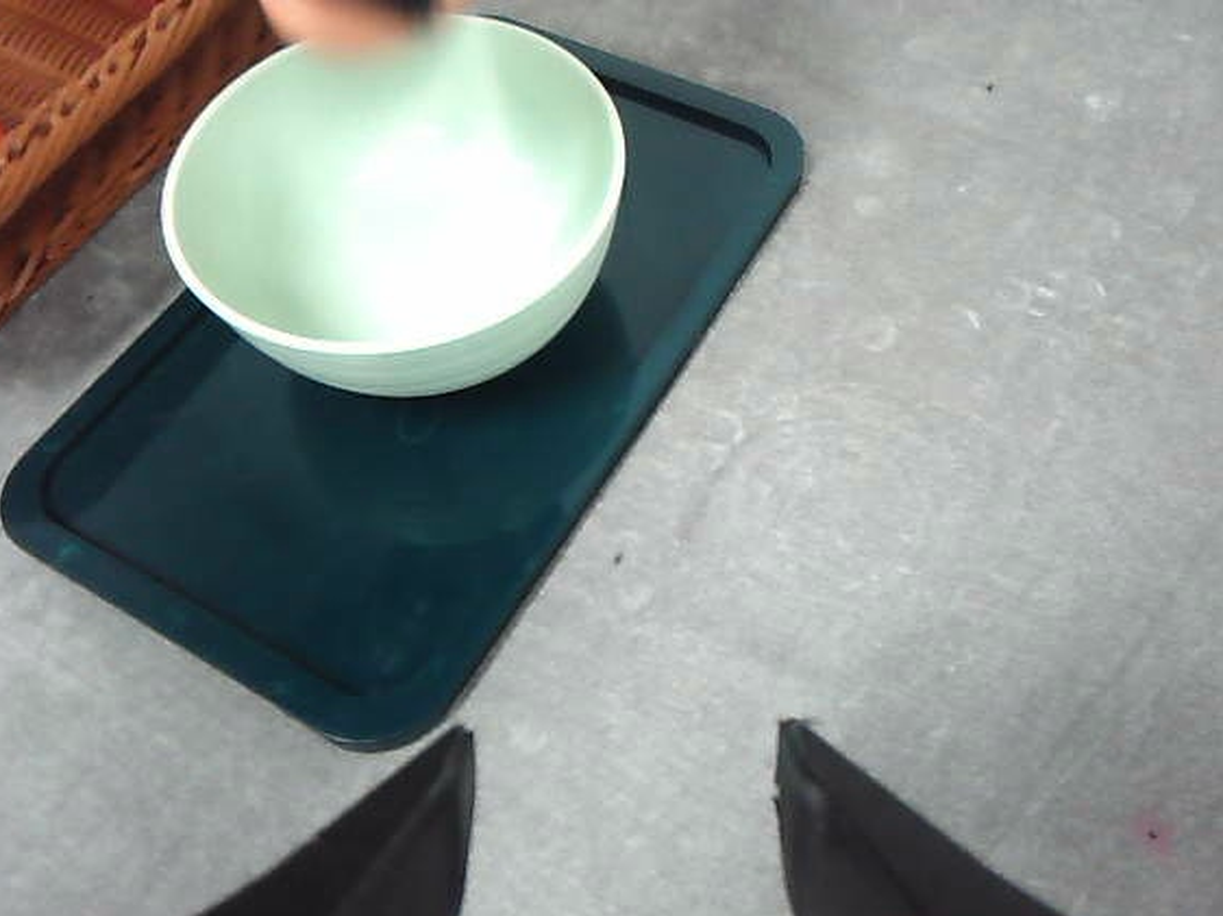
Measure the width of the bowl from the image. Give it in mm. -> 127 mm.
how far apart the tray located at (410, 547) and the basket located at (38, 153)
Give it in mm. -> 166 mm.
